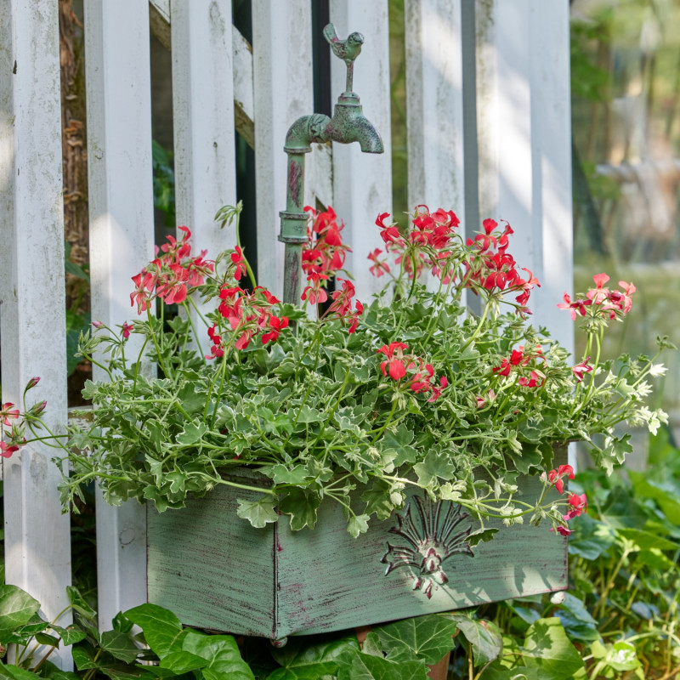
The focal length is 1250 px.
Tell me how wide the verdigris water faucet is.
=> That'd be about 12 centimeters.
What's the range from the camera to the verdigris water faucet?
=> Estimated at 152 centimeters.
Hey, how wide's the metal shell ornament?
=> Probably around 11 centimeters.
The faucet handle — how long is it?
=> About 8 centimeters, I think.
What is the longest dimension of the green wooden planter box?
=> Maybe 47 centimeters.
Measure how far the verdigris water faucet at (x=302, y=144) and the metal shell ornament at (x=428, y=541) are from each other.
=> Best guess: 50 centimeters.
